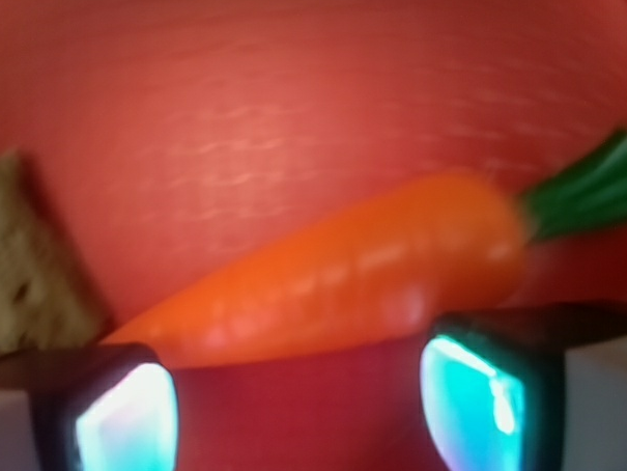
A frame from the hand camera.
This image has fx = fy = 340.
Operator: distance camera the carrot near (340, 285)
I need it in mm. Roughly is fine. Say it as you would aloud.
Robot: sixty-nine millimetres
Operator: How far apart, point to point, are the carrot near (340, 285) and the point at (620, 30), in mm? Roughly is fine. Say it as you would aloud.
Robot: one hundred seven millimetres
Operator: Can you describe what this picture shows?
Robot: A gripper with two glowing, bluish-green fingertips is near an orange carrot on a red surface, with a brownish object partly visible at the left edge.
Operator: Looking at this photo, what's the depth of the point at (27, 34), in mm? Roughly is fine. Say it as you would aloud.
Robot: eighty-five millimetres
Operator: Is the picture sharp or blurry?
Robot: Somewhat blurry
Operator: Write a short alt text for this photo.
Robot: A shiny orange carrot with a green top lies on a red surface in front of a gripper.
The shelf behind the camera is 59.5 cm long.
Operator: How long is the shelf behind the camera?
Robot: 59.5 cm
